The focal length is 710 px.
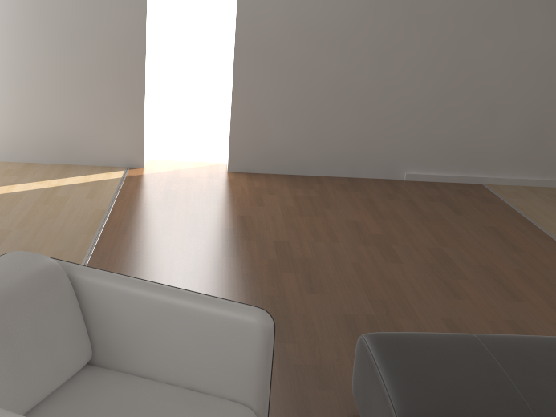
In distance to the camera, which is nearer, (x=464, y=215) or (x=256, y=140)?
(x=464, y=215)

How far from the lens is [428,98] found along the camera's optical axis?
5.89 m

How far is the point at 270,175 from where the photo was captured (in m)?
5.93

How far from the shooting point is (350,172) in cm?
604

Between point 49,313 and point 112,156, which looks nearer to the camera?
point 49,313

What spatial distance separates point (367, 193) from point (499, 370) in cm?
325

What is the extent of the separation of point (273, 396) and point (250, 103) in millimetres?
3391

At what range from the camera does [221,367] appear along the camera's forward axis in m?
2.06

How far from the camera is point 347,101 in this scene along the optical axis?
5.85 metres

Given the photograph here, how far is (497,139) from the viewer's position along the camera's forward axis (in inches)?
239

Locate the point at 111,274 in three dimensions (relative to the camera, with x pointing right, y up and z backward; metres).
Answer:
(-0.51, -0.20, -2.14)

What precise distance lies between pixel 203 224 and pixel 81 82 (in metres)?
1.83

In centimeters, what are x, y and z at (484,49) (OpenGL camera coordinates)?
(166, 128, -581)

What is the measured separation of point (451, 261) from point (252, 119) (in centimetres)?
219

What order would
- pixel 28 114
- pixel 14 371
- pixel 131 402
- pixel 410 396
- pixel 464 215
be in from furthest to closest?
pixel 28 114 > pixel 464 215 > pixel 410 396 > pixel 131 402 > pixel 14 371

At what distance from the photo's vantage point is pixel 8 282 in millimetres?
1948

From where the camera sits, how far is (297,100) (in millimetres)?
5802

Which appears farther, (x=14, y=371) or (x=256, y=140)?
(x=256, y=140)

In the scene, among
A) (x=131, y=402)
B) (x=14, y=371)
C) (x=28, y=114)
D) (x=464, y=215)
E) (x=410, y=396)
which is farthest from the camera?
(x=28, y=114)

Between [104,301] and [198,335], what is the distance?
32 cm

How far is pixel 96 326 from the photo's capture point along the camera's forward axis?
218 cm

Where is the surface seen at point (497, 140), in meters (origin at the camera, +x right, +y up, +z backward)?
(1.83, 0.57, -6.06)

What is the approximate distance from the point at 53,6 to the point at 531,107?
3.95 m
